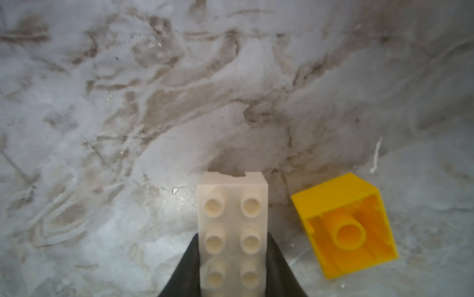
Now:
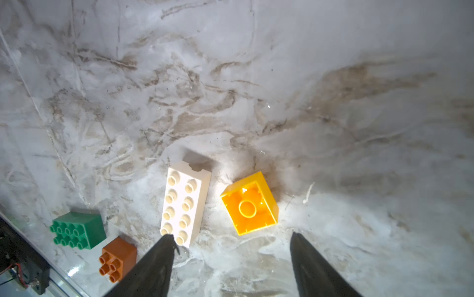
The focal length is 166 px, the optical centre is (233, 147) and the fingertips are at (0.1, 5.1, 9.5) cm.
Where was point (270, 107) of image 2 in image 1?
[298, 42]
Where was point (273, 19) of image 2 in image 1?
out of view
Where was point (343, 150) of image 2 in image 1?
[415, 77]
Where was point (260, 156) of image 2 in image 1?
[296, 123]
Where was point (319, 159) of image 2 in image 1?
[383, 101]
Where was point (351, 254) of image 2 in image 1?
[446, 221]
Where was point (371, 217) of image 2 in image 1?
[465, 161]
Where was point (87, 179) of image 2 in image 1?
[2, 260]
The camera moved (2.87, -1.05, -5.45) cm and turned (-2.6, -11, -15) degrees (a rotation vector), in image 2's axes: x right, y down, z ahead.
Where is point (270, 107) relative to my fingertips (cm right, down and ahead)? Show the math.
Same point in image 1: (298, 42)
Lens distortion: small
With the camera's turn undone = (298, 42) rotated by (2.6, 11, 15) degrees = (372, 46)
Parallax in x = 372 - 270 = 102 px
Pixels from centre = 372 - 233 = 139 px
Depth = (focal length * move right - pixels from centre * move ahead) / parallax = (166 * 2.87 - 139 * (-5.45)) / 102 = (476.42 - (-757.55)) / 102 = 1233.97 / 102 = 12.1 cm
Right of the camera: about 2.7 cm
Down from the camera: about -2.7 cm
From the fingertips = (right, down, depth) - fingertips = (2.7, -2.7, 12.1) - (0.1, 5.1, 9.5) = (2.6, -7.8, 2.6) cm
Between the fingers? no
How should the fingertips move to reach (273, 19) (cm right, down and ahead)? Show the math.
Same point in image 1: out of view, so can't triangulate
Estimated depth: about 11.2 cm
Right of the camera: about 2.7 cm
Down from the camera: about -8.1 cm
From the fingertips = (right, down, depth) - fingertips = (2.7, -8.1, 11.2) - (0.1, 5.1, 9.5) = (2.6, -13.2, 1.7) cm
Between the fingers? no
